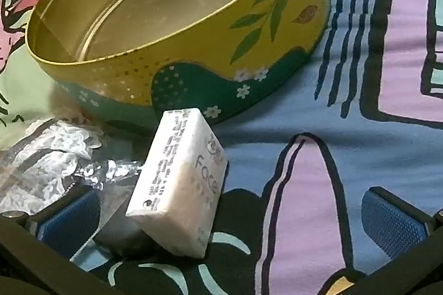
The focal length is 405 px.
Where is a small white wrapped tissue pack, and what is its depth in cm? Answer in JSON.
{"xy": [181, 183], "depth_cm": 20.5}
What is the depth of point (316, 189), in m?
0.23
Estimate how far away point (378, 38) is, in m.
0.29
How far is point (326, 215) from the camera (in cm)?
21.6
